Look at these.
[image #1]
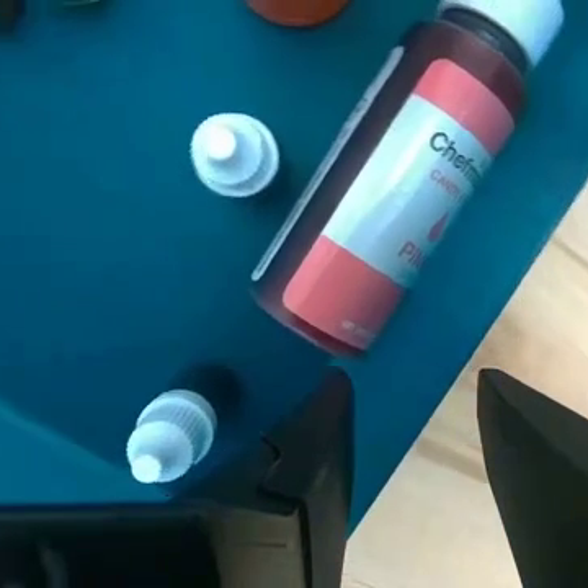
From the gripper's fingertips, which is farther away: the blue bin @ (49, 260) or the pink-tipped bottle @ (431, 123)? The blue bin.
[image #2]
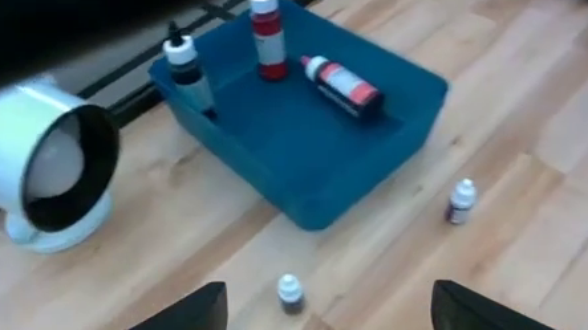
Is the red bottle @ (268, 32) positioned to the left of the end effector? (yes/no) Yes.
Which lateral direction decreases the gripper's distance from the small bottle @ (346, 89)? Right.
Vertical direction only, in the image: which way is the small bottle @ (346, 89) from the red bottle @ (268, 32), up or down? Down.
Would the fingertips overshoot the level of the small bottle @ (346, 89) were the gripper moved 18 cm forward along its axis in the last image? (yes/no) No.
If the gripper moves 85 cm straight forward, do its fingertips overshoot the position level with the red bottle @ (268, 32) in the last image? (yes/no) Yes.
